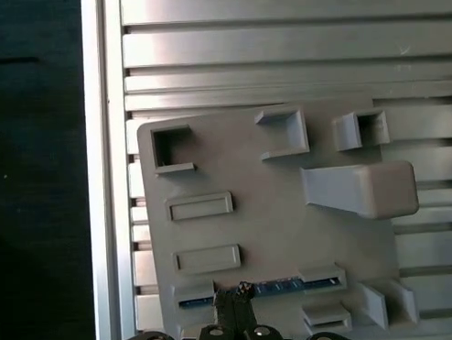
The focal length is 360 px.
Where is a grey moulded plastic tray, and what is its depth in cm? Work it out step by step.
Pixel: (278, 198)
Endpoints: (269, 106), (300, 339)
Apparent span = √((300 − 269)² + (339 − 106)²) = 235 px
Physical span ≈ 20.9 cm
Distance = focal length × physical span / apparent span = 360 × 20.9 / 235 = 32.0 cm
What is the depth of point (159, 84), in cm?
33.4
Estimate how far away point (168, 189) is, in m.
0.32
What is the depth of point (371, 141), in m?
0.31
